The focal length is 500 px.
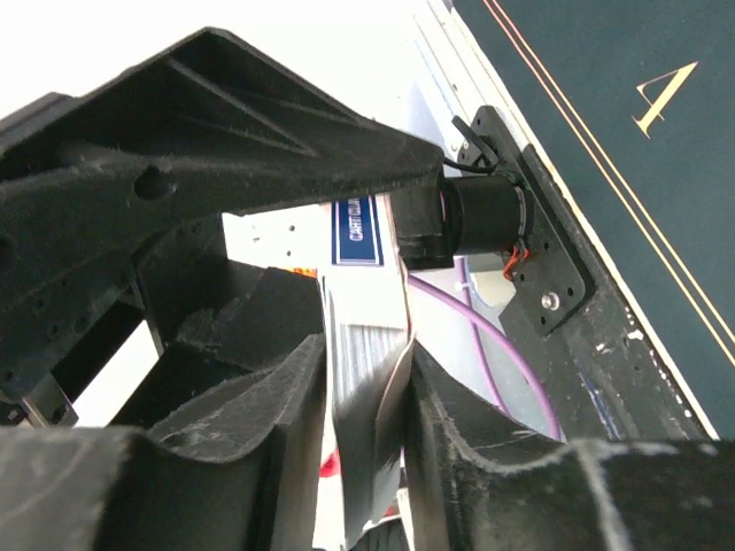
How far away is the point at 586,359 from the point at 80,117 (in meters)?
0.337

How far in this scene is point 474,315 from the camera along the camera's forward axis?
1.145ft

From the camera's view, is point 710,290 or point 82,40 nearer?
point 710,290

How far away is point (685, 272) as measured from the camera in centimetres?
27.2

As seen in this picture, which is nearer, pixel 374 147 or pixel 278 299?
pixel 374 147

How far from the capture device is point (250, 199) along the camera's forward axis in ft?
0.402

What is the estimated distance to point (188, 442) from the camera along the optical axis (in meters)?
0.068

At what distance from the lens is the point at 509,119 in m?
0.416

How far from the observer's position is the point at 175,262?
0.172 metres

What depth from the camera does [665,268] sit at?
283 millimetres

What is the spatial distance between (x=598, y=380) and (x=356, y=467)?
28.7cm

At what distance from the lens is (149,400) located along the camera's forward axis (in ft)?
0.536

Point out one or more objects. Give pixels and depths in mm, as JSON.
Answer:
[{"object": "deck", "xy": [350, 333], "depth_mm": 111}]

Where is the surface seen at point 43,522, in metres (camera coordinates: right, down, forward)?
(-0.020, 0.015, 0.030)

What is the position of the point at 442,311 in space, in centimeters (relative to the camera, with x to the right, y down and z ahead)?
(8.4, 4.1, 56.2)

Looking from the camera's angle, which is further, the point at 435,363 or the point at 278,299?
the point at 278,299

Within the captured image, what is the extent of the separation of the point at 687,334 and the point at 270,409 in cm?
26.8

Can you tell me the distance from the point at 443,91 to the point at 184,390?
44.7 cm
